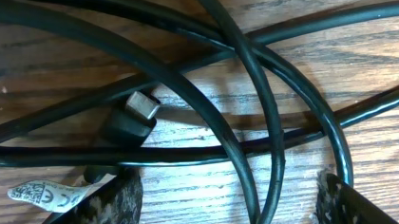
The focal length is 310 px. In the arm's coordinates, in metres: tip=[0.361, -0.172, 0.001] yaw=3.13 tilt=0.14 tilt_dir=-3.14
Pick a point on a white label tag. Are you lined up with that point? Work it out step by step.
White label tag: pixel (44, 193)
Going straight down, the gripper lands at: (227, 166)
Offset right in the picture ≈ -0.051 m
Offset up in the picture ≈ 0.007 m, ignoring height (the point only appears below the landing spot because of the viewpoint)
Picture right, in the arm's axes = (cos(yaw), sin(yaw)) = (cos(3.13), sin(3.13)) = (-1.000, 0.012)
Picture up, in the arm's axes = (-sin(yaw), cos(yaw)) = (-0.012, -1.000)
Move = offset right · picture right + offset up · picture up = -0.051 · (-1.000, 0.012) + 0.007 · (-0.012, -1.000) = (0.051, -0.008) m
Goal = tip + move = (0.361, -0.172) + (0.051, -0.008) = (0.412, -0.180) m
Length of the move = √(0.051² + (-0.008)²) = 0.052 m
Lined up (within 0.02 m)? 0.052 ≥ 0.02, so no
